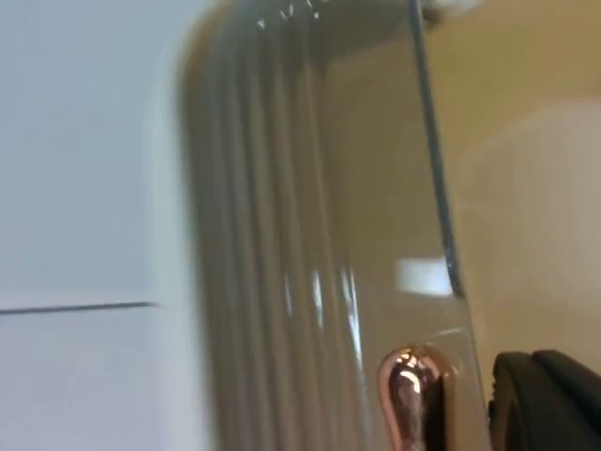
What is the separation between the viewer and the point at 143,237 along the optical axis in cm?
40.9

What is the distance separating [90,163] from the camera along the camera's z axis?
1.272 feet

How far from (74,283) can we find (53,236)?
3.4 cm

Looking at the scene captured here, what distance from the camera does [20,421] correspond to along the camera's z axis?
368mm

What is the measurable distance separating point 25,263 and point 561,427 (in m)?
0.34

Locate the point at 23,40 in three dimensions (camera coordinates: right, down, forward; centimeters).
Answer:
(-17.5, -12.1, 36.1)

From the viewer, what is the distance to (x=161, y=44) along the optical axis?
0.41 metres

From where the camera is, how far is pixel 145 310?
0.41 m

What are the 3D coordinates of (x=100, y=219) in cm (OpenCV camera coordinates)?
(-13.8, -1.1, 39.2)

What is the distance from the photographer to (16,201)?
363 mm

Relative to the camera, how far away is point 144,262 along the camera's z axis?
41.0 cm

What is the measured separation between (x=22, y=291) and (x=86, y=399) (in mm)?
85

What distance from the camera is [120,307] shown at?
1.321ft

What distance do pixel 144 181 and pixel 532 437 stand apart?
0.34 m
